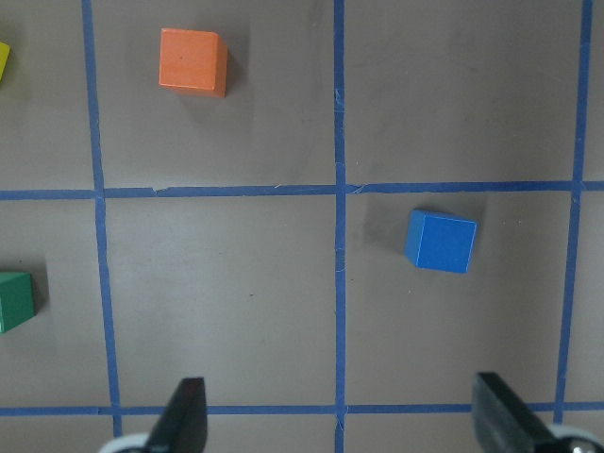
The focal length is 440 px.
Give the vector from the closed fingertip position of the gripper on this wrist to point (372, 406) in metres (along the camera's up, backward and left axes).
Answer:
(-0.137, -0.314, -0.062)

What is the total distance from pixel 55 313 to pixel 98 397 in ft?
0.339

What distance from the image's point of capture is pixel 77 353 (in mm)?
470

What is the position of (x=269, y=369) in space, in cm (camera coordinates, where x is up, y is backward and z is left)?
(-15.3, -47.0, 3.7)

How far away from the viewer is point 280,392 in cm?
47.4

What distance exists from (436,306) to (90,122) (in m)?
0.397

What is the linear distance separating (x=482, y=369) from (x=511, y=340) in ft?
0.141

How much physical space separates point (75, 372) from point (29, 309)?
0.083 meters

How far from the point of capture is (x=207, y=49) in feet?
1.237

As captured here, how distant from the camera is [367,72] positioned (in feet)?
1.391

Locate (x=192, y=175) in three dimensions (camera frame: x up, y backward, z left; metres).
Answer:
(0.052, -0.441, 0.111)

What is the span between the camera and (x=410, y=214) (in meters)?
0.444

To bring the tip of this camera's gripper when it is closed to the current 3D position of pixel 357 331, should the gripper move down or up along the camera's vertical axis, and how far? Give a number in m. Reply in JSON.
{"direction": "down", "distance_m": 0.053}

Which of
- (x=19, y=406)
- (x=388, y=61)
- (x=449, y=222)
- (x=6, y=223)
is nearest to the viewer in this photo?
(x=449, y=222)

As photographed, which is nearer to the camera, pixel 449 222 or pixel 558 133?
pixel 449 222

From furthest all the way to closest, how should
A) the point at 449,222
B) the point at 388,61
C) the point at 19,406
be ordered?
the point at 19,406, the point at 388,61, the point at 449,222

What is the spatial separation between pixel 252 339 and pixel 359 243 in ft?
0.499

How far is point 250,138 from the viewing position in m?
0.435

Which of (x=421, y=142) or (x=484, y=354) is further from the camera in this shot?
(x=484, y=354)

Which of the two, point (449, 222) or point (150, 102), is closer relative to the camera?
point (449, 222)

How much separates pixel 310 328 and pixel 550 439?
0.362 meters

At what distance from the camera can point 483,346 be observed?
46.3 centimetres

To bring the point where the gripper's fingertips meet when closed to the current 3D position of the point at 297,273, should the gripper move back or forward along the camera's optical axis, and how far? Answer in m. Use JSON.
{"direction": "forward", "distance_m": 0.294}

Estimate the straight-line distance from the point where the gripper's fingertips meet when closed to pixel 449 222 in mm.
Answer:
268

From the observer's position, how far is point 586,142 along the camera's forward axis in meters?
0.430

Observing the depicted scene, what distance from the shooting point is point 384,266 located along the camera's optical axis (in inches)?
17.79

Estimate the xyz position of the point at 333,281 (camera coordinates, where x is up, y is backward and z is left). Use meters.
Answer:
(-0.057, -0.455, -0.031)
